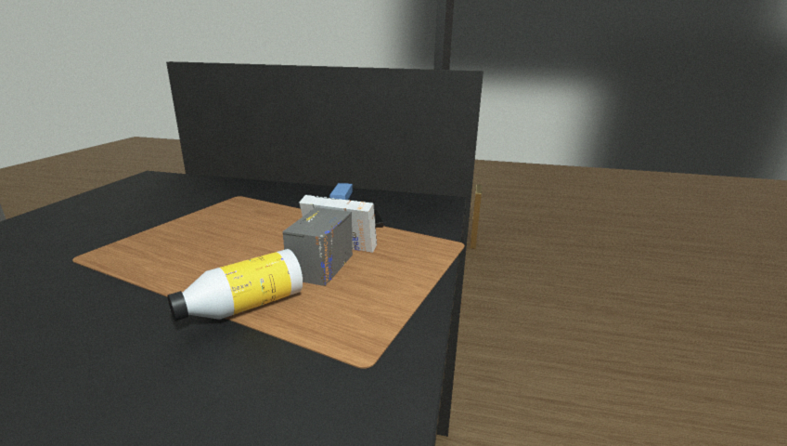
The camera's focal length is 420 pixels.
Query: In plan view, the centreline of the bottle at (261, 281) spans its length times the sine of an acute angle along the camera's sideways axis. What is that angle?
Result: 52 deg
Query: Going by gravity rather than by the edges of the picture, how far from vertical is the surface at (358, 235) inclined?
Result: 14 deg
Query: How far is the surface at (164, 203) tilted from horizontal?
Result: 0 deg
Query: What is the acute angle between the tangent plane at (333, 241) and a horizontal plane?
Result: 90 deg
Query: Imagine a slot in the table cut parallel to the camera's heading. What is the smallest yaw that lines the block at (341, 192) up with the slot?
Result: 5 deg
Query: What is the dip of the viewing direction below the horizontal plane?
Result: 22 deg
